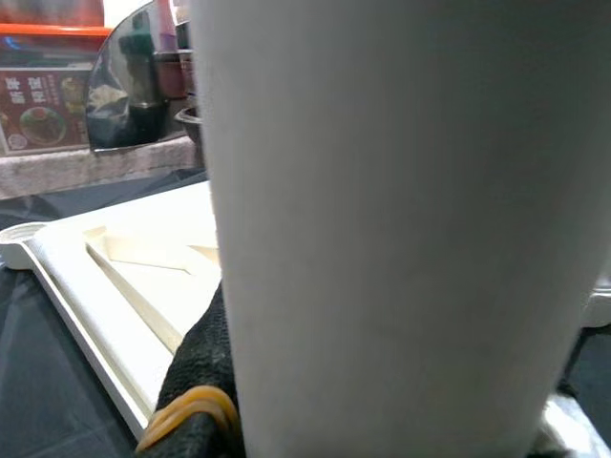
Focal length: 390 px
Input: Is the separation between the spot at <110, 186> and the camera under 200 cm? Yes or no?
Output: Yes.
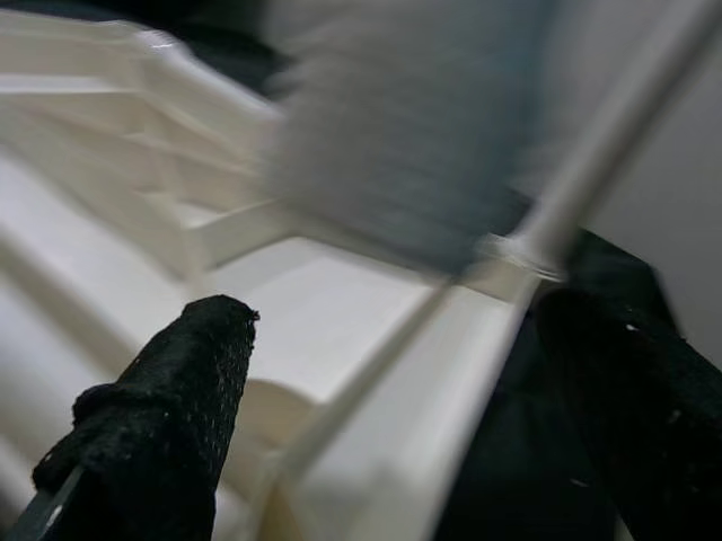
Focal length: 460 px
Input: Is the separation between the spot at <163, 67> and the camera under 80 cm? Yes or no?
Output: Yes.
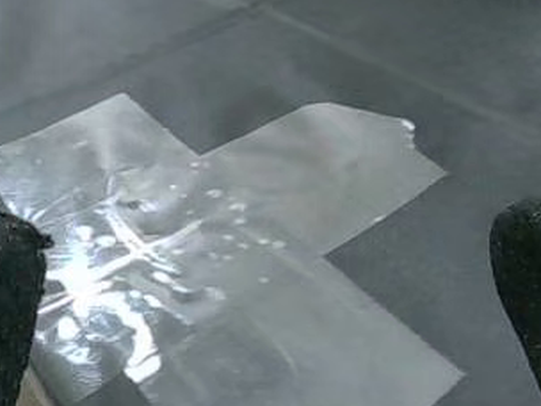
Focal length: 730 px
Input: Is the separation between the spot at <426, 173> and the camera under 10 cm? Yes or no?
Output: No.
